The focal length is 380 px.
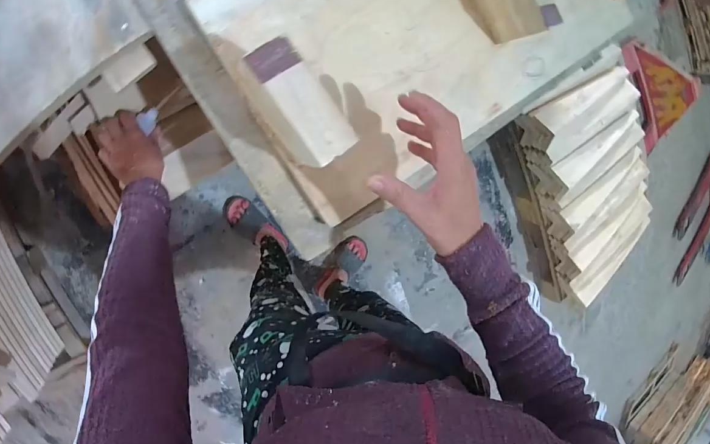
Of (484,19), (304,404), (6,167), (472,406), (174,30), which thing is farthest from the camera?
(6,167)

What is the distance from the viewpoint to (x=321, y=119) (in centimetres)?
28.2

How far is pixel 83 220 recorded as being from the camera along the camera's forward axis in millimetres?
978

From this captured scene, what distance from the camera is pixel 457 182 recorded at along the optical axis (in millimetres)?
303

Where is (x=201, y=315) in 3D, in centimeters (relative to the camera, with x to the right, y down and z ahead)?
(-53.3, 33.1, 120.6)

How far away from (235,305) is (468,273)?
1049 mm

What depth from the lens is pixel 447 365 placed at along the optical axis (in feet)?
1.140

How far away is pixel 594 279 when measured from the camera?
1408 mm

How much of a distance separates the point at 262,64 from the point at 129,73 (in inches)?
7.64

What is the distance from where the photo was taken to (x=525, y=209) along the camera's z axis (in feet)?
4.882

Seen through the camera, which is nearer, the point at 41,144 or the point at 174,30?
the point at 174,30

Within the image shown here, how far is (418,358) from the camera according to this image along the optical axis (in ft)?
1.154

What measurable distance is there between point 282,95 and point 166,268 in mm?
225

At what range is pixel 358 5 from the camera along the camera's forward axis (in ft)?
1.208

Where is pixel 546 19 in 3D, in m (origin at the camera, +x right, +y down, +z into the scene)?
(0.228, -0.230, 0.345)

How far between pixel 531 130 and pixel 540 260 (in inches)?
25.63

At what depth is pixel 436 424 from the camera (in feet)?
0.714

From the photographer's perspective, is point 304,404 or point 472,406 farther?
point 304,404

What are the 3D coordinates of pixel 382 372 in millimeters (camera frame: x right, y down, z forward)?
(29, 147, 348)

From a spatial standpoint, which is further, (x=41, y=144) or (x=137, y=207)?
(x=41, y=144)

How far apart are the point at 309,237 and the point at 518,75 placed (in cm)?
36.3

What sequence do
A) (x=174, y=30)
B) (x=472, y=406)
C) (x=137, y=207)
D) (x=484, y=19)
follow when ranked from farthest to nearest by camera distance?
(x=484, y=19) → (x=137, y=207) → (x=174, y=30) → (x=472, y=406)

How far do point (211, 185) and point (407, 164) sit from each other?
2.892 ft
